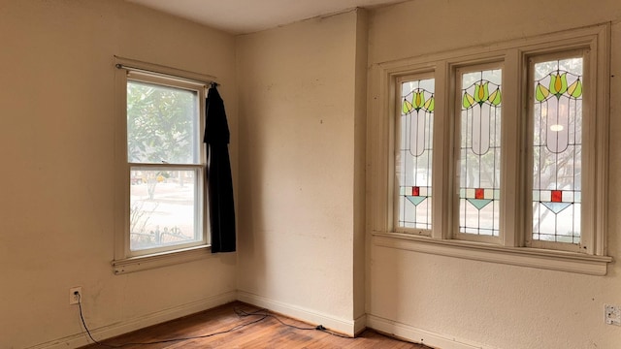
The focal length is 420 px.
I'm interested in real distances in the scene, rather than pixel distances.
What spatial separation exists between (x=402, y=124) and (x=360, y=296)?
4.50ft

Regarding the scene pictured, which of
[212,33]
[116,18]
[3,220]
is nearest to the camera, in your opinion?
[3,220]

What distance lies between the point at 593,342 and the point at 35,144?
11.8 ft

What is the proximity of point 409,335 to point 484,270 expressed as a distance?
761 mm

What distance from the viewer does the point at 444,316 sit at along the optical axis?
2.92 metres

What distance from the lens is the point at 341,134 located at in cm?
325

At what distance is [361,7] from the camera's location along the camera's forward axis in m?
3.15

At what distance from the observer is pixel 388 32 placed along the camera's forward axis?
3.15 meters

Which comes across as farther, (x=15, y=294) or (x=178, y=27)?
(x=178, y=27)

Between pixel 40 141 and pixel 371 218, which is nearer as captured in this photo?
pixel 40 141

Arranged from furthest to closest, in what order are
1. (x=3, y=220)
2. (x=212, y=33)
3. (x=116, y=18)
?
(x=212, y=33) → (x=116, y=18) → (x=3, y=220)

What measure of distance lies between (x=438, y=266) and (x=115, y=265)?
7.65ft

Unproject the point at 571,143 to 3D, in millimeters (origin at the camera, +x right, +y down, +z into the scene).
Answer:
(1577, -184, 2510)

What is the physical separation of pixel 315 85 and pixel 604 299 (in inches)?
94.3

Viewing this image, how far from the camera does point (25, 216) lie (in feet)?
8.61

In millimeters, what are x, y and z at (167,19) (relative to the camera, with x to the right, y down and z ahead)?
(-1156, -1250, 3361)

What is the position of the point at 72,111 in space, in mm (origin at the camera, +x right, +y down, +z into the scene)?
(-1615, -431, 2822)

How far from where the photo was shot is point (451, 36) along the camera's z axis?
286cm

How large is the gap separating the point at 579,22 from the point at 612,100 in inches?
19.2

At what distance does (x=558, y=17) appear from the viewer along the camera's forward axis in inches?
97.3

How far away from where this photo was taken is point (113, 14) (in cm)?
303

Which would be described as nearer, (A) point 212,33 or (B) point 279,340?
(B) point 279,340

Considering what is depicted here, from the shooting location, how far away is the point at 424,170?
10.1 ft
